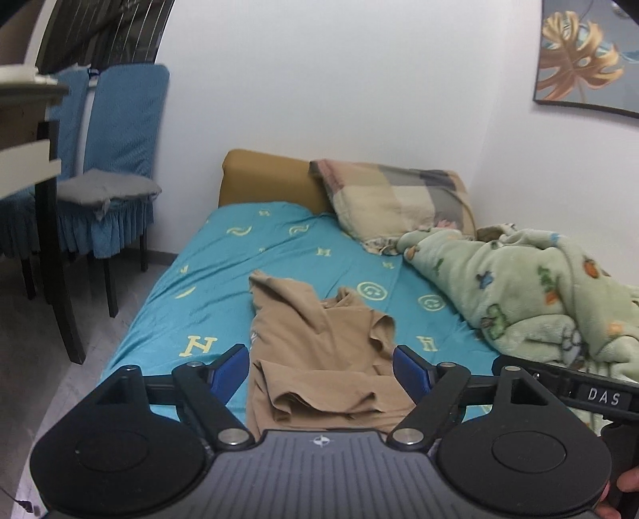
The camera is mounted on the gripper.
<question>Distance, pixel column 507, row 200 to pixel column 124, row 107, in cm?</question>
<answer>About 163.3cm</answer>
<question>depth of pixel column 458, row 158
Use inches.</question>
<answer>About 47.5in</answer>
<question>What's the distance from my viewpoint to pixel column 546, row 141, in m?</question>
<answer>About 0.808m</answer>
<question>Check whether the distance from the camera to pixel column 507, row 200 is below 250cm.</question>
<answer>Yep</answer>
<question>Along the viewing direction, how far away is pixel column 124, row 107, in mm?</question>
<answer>About 865mm</answer>
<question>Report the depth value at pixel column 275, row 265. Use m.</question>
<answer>About 0.630m</answer>
